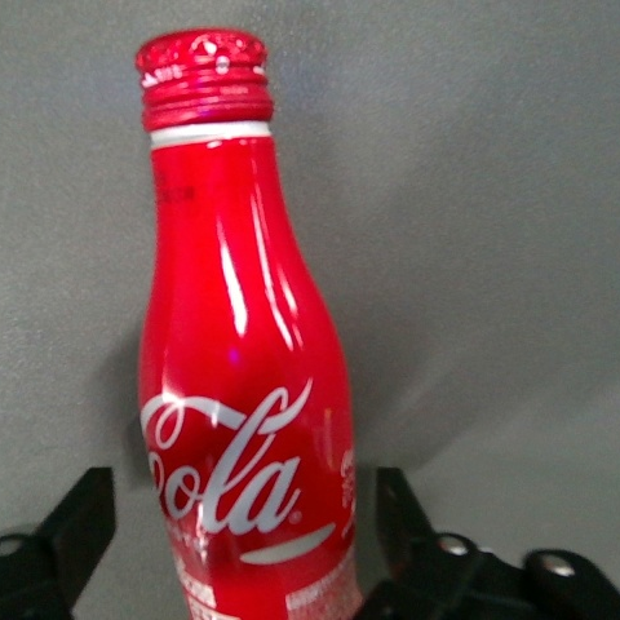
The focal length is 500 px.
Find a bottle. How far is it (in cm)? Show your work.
Location: (246, 399)
Opposite edges: (144, 332), (331, 320)
Size in the image = sqrt((331 - 144)^2 + (332 - 320)^2) = 187 px
Actual size: about 4.2 cm
Depth = focal length * actual size / size in the image = 500 * 4.2 / 187 = 11.2 cm
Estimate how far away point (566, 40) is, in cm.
13.2
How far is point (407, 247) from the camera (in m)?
0.142
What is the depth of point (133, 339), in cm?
14.2
